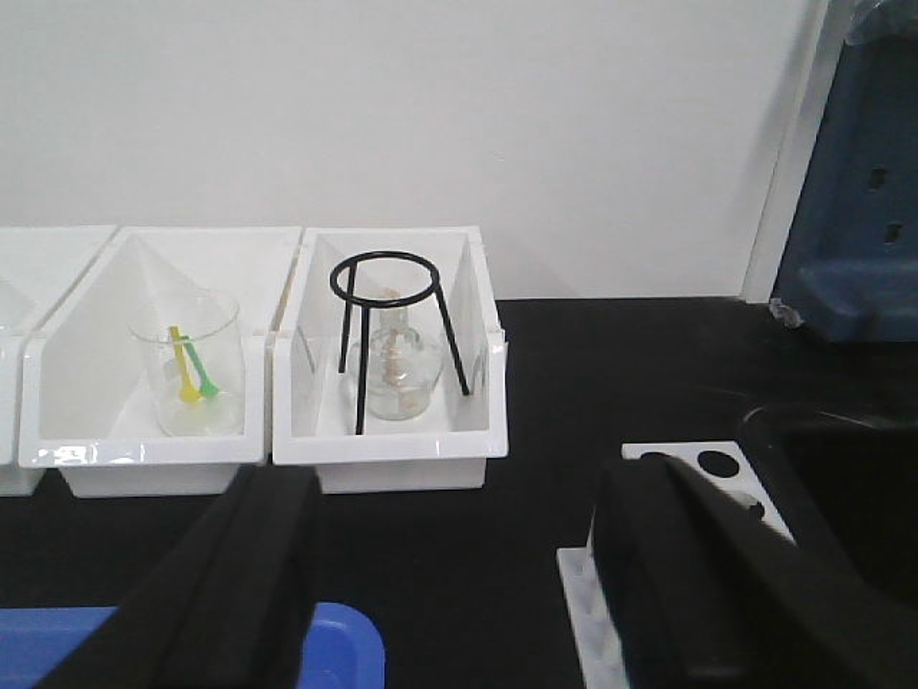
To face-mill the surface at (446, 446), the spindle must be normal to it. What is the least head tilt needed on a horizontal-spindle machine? Approximately 55°.
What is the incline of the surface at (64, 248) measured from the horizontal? Approximately 81°.
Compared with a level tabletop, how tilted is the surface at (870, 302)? Approximately 2°.
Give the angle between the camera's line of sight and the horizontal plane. Approximately 35°.
